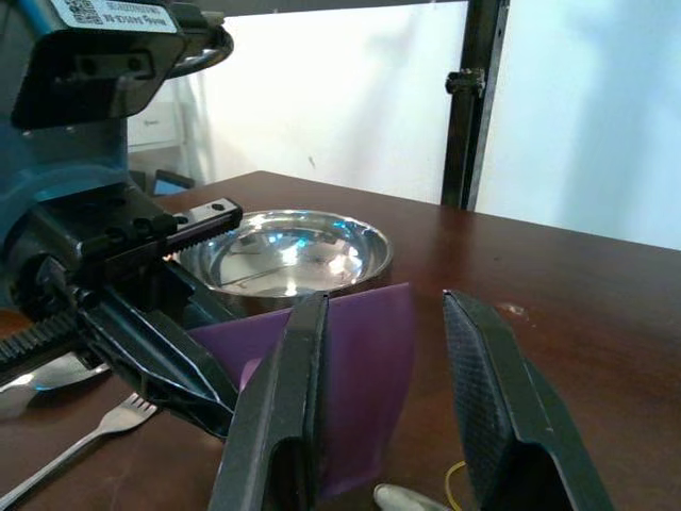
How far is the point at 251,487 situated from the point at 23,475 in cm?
23.6

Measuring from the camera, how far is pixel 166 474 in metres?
0.220

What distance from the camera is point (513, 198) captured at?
67.6 cm

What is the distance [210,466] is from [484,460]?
0.194 metres

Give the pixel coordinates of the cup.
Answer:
[367,361]

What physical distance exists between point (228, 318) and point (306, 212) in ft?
0.769

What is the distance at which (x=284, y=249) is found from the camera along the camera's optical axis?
378 mm

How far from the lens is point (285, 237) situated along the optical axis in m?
0.384

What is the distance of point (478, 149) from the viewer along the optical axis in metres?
0.704

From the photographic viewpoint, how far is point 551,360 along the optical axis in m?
0.316

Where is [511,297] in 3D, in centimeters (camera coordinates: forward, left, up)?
(40.9, -16.1, -4.6)

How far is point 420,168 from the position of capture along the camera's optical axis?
0.779 meters

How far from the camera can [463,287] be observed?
0.426m

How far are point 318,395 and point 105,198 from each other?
121 millimetres

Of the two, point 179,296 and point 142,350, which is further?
point 179,296

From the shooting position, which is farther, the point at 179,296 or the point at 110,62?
the point at 179,296

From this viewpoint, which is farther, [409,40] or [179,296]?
[409,40]

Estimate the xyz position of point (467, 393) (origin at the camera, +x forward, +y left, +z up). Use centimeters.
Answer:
(8.5, -2.5, -2.9)
